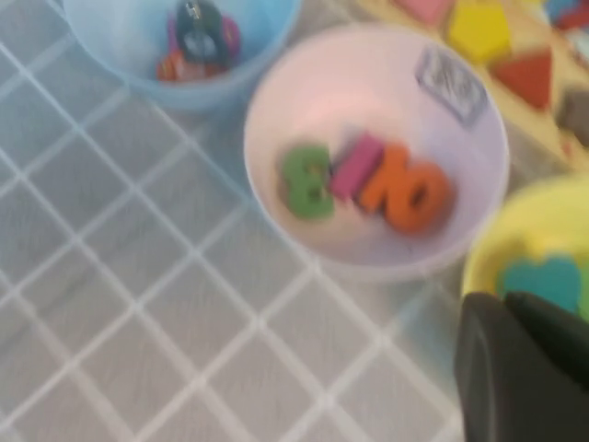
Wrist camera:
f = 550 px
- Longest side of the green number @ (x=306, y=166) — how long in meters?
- 0.041 metres.
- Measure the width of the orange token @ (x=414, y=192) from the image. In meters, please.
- 0.039 metres.
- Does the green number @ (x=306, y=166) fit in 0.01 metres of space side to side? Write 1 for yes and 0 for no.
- 0
